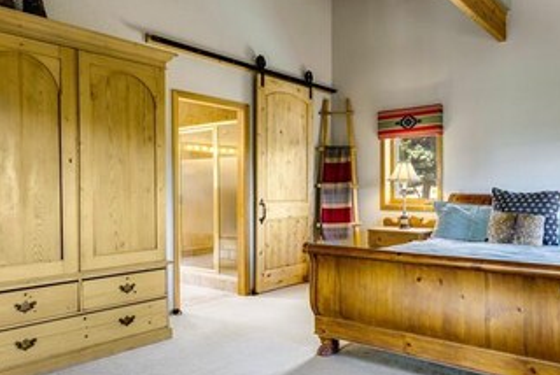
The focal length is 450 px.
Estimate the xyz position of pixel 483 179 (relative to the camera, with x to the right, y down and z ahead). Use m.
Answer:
(2.21, -0.09, 4.56)

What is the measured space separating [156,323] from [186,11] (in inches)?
114

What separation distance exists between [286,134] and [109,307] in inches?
110

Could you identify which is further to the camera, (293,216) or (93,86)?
(293,216)

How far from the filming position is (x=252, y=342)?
3.59 metres

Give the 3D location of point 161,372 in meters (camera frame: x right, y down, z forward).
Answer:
(-0.71, 1.19, 3.16)

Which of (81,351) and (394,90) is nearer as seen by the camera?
(81,351)

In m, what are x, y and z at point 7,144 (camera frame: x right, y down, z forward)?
(-1.57, -0.25, 3.23)

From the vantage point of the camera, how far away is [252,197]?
17.3 ft

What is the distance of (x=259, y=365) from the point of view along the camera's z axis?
10.2ft

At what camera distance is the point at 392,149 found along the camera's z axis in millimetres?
5534

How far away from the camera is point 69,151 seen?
3.44 metres

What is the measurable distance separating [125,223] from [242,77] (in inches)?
86.7

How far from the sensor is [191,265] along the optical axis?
7.17m

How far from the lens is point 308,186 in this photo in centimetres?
586

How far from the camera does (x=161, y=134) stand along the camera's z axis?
12.8 ft

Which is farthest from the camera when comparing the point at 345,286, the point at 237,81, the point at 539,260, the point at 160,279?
the point at 237,81

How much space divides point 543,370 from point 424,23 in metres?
4.19

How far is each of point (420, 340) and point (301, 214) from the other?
10.5ft

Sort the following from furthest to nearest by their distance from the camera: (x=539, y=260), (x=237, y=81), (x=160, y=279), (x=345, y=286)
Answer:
1. (x=237, y=81)
2. (x=160, y=279)
3. (x=345, y=286)
4. (x=539, y=260)

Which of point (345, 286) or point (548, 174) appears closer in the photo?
point (345, 286)

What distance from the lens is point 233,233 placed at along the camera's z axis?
636 centimetres

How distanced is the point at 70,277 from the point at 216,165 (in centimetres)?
323
